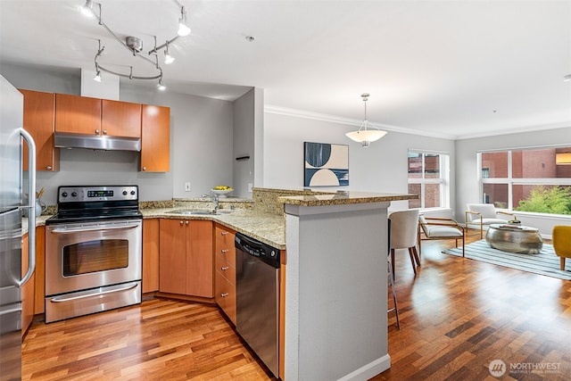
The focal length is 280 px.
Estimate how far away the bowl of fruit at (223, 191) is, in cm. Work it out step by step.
Opposite edges: (210, 189), (233, 189)
True size: about 27.9 cm
Apparent size = 233 - 210 = 23 px
Distance from the camera = focal length * true size / apparent size = 280 * 27.9 / 23 = 339.7 cm
